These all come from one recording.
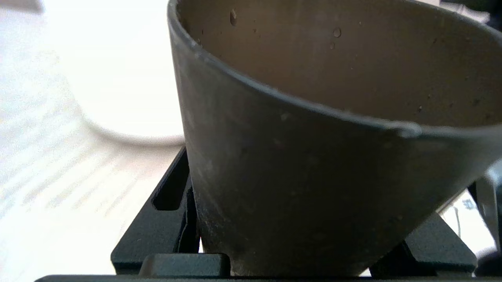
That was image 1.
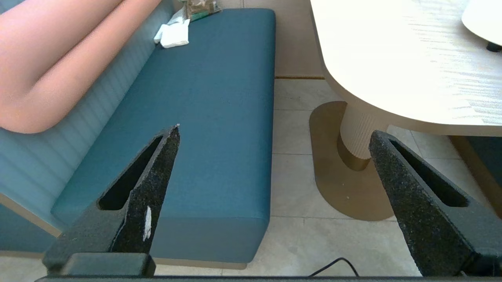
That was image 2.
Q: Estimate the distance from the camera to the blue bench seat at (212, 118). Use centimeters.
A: 75.7 cm
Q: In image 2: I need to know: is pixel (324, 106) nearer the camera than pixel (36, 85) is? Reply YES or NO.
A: NO
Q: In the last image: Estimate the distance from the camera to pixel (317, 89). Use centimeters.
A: 148.9 cm
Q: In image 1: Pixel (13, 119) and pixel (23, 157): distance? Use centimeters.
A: 8.9 cm
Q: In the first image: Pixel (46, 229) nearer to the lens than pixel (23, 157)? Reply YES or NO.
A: YES
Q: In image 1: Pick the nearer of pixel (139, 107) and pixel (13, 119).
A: pixel (139, 107)
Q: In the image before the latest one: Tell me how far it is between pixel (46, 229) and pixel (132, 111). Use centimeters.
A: 13.4 cm
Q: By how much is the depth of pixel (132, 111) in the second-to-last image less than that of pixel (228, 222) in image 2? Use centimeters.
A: 27.9 cm
